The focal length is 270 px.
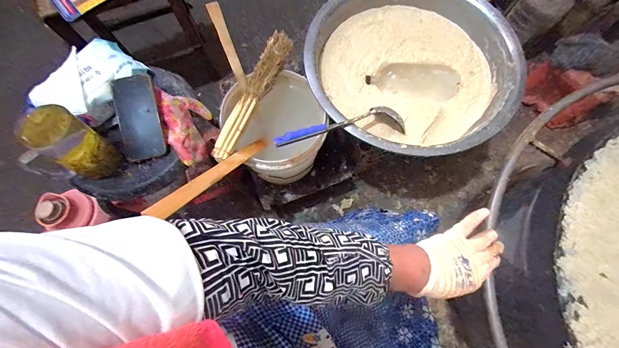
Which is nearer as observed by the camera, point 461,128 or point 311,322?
point 311,322

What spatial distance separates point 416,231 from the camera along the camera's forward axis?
47.5cm

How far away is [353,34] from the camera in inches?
30.49

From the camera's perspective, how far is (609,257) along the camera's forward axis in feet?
1.309

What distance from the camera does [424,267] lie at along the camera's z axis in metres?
0.355

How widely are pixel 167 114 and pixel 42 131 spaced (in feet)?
0.617

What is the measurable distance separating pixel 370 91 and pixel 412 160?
0.403 metres

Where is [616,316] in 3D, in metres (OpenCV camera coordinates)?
(0.426, 0.198, 0.377)

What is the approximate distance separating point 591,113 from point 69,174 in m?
1.506

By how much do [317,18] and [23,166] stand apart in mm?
691

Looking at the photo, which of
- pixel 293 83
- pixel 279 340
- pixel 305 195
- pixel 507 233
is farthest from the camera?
pixel 305 195

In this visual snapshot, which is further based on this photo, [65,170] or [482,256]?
[65,170]

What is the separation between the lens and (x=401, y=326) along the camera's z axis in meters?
0.521

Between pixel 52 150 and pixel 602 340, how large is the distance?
862 millimetres

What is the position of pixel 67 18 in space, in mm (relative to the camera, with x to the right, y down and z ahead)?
(-612, -394, 687)

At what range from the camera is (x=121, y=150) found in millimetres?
540

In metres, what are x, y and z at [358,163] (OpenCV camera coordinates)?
(0.157, -0.035, 0.874)

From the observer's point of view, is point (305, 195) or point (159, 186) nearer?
point (159, 186)

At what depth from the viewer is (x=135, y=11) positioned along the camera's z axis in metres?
0.911

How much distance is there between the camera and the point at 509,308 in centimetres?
51.0

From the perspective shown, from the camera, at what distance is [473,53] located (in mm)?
753

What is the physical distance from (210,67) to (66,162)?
2.260 feet

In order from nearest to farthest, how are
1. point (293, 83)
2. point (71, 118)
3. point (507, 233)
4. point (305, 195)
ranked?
point (71, 118)
point (507, 233)
point (293, 83)
point (305, 195)
